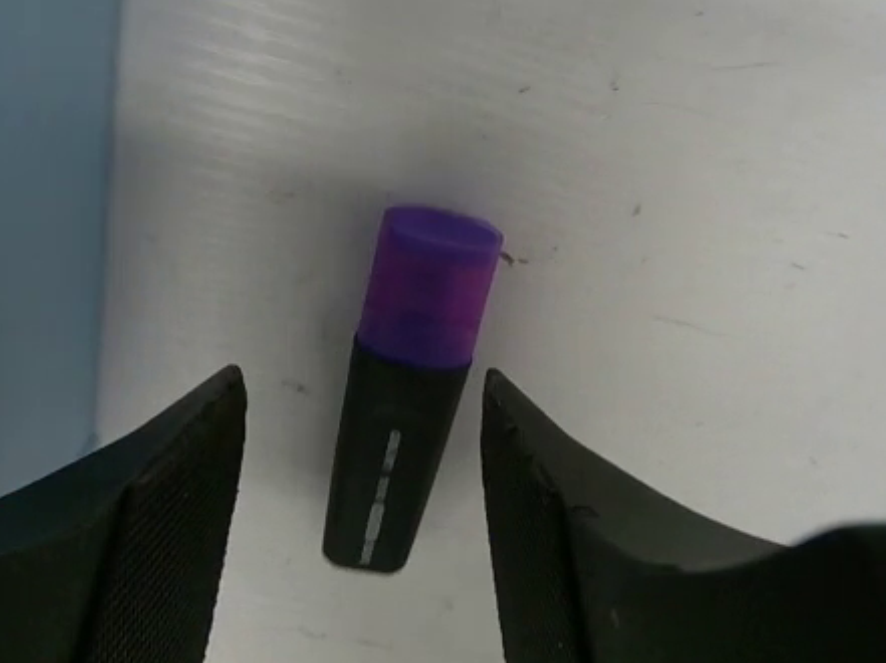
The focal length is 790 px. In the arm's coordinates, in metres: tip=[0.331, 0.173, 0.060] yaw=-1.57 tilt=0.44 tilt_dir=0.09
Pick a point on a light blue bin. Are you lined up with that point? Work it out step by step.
Light blue bin: at (23, 107)
Where the gripper would land: (371, 320)
Offset right in the picture ≈ -0.051 m
Offset up in the picture ≈ 0.053 m
Picture right, in the arm's axes = (cos(yaw), sin(yaw)) = (cos(-1.57), sin(-1.57)) = (0.001, -1.000)
Picture up, in the arm's axes = (-sin(yaw), cos(yaw)) = (1.000, 0.001)
Move = offset right × picture right + offset up × picture up = -0.051 × (0.001, -1.000) + 0.053 × (1.000, 0.001) = (0.053, 0.051) m
New position = tip + move = (0.331, 0.173) + (0.053, 0.051) = (0.384, 0.224) m
Length of the move = √(0.053² + 0.051²) = 0.074 m
Lined up (within 0.02 m)? 0.074 ≥ 0.02, so no
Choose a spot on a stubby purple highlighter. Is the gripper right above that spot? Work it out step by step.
Stubby purple highlighter: at (404, 398)
Where the gripper would land: (371, 320)
Offset right in the picture ≈ 0.008 m
Offset up in the picture ≈ -0.020 m
Picture right, in the arm's axes = (cos(yaw), sin(yaw)) = (cos(-1.57), sin(-1.57)) = (0.001, -1.000)
Picture up, in the arm's axes = (-sin(yaw), cos(yaw)) = (1.000, 0.001)
Move = offset right × picture right + offset up × picture up = 0.008 × (0.001, -1.000) + (-0.020) × (1.000, 0.001) = (-0.020, -0.008) m
New position = tip + move = (0.331, 0.173) + (-0.020, -0.008) = (0.311, 0.165) m
Length of the move = √((-0.020)² + (-0.008)²) = 0.022 m
Lined up (within 0.02 m)? 0.022 ≥ 0.02, so no
